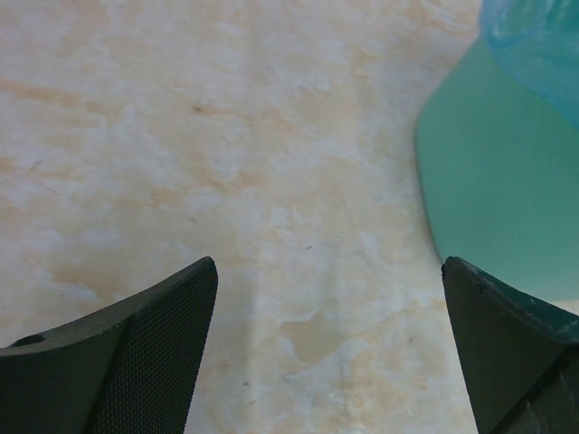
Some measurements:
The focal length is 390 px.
From where this photo was taken, how far away is the surface at x=431, y=105? Reply in plain English.
The camera sees the surface at x=431, y=105 at a depth of 29.9cm.
Which of these is closer to the viewer: the surface at x=324, y=54 or the surface at x=538, y=242? Reply in plain English.
Between the surface at x=324, y=54 and the surface at x=538, y=242, the one more in the foreground is the surface at x=538, y=242.
Please tell me whether the surface at x=478, y=183 or the surface at x=531, y=51 is farther from the camera. Reply in plain English.
Given the surface at x=478, y=183 and the surface at x=531, y=51, the farther one from the lens is the surface at x=478, y=183.
Depth reading at the surface at x=317, y=412? Reply in plain English.
The distance between the lens and the surface at x=317, y=412 is 21.9cm.
Less than 50cm between the lens and the surface at x=405, y=351? True or false?
true
